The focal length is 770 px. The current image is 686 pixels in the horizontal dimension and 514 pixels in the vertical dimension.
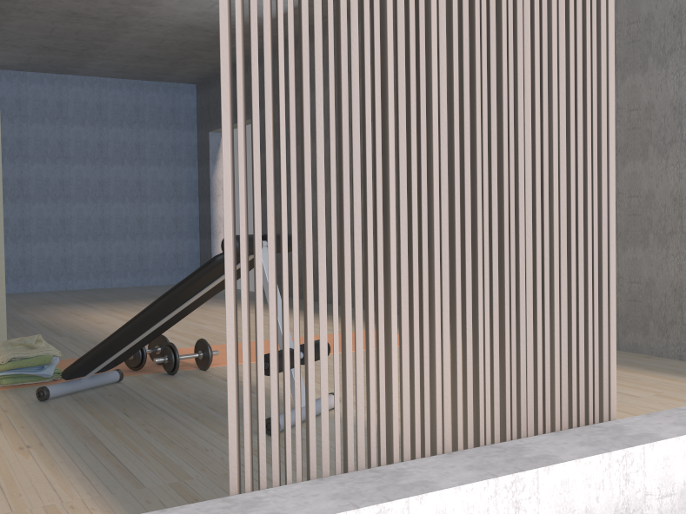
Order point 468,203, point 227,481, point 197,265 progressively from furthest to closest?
point 197,265 → point 227,481 → point 468,203

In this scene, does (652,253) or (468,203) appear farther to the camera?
(652,253)

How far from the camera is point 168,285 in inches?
409

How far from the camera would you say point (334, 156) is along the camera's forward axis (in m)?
1.61

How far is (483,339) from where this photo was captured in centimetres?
185

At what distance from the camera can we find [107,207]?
1002 cm

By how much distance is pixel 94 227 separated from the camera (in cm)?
994

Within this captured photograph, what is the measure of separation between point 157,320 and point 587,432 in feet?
6.64

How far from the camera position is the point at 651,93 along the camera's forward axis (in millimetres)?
4421

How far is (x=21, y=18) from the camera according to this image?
7.07 meters

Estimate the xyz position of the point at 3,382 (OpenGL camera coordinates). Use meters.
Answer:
(-1.68, -0.62, -3.76)

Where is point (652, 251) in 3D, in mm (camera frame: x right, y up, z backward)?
(1753, 33, -4457)

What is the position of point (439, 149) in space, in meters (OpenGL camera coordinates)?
(0.22, 0.25, -1.77)

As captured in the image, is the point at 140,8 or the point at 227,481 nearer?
the point at 227,481

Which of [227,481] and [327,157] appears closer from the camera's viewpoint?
[227,481]

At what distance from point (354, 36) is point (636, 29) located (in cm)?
341

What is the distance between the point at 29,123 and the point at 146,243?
213 cm

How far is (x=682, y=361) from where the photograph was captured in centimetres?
430

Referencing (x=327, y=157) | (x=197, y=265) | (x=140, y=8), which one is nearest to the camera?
(x=140, y=8)

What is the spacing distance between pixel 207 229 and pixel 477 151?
29.1 feet

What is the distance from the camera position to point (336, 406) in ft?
5.35

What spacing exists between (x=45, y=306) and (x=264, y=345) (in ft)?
12.0

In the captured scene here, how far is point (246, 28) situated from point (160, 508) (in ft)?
20.7
